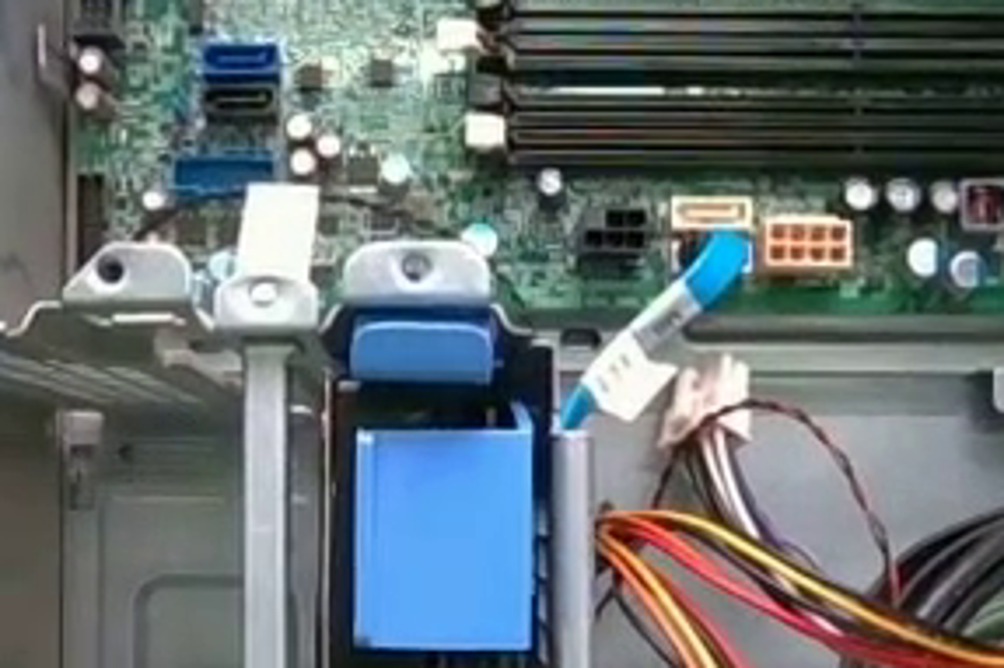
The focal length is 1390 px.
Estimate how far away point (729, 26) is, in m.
0.303
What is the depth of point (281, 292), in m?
0.164
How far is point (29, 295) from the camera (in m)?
0.285
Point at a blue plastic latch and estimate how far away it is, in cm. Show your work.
Position in the image: (446, 498)
Edges: (444, 431), (444, 648)
Span in pixels = 648 − 431 = 217 px
Real span ≈ 2.6 cm
Depth = focal length × real span / span in pixels = 1390 × 2.6 / 217 = 16.7 cm
